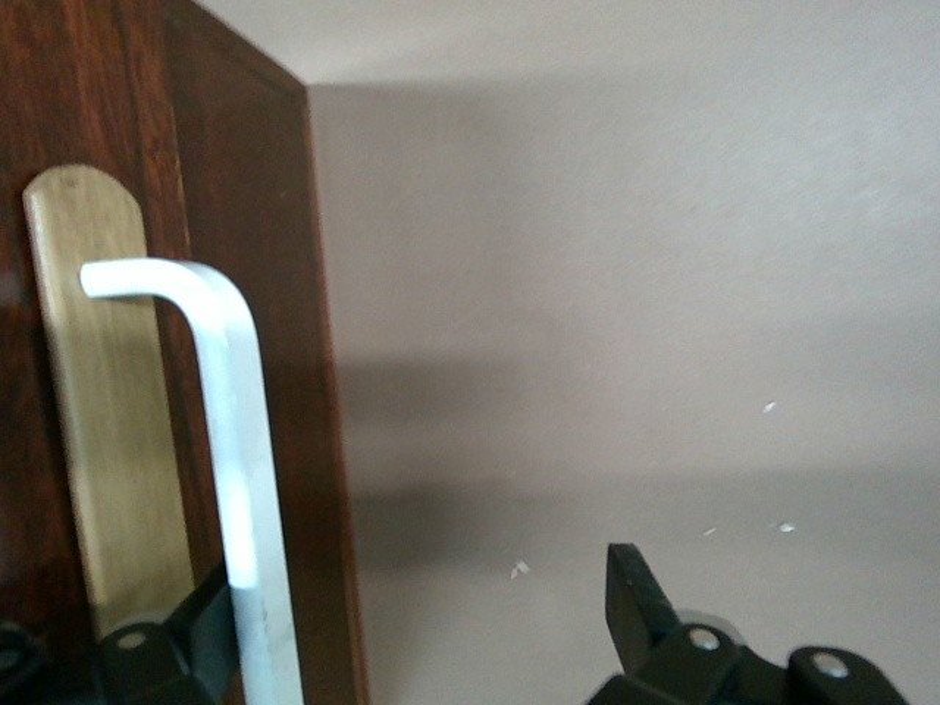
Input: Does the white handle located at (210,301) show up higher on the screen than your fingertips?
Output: Yes
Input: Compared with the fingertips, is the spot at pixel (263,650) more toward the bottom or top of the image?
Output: Bottom
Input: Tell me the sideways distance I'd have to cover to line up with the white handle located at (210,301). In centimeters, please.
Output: Left: 4.6 centimeters
